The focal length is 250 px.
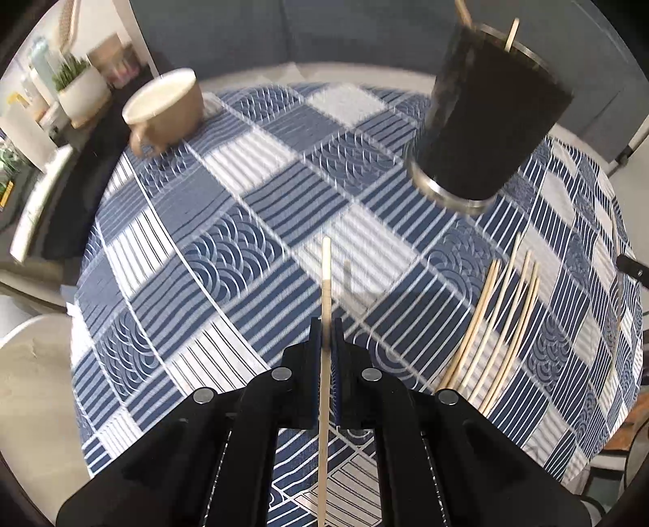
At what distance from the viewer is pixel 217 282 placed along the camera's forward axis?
0.189 m

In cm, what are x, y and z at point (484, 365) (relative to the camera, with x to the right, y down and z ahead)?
(13.8, 8.7, 16.9)

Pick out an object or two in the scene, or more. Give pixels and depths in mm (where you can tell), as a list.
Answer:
- blue-and-white patterned tablecloth (243, 227): 205 mm
- potted plant (81, 89)
- black cylindrical holder (489, 122): 125 mm
- pale wooden chopstick (325, 276): 134 mm
- tan mug (164, 110): 182 mm

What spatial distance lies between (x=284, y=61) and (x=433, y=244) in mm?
351

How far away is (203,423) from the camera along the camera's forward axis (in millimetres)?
53

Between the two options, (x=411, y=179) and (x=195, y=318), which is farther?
(x=411, y=179)

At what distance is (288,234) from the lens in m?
0.204

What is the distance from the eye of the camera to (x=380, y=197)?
21.9cm

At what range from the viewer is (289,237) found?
203 millimetres

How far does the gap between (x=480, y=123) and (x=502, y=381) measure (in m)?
0.213

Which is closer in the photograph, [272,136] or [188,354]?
[188,354]

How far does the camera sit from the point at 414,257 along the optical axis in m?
0.200

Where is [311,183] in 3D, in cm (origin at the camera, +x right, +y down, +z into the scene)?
(-1.1, -7.5, 22.2)

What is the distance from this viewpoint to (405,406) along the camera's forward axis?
0.201ft

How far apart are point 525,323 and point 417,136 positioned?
21.2cm

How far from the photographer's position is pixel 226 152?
0.772 ft

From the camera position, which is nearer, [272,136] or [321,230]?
[321,230]

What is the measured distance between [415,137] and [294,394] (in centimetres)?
28.4
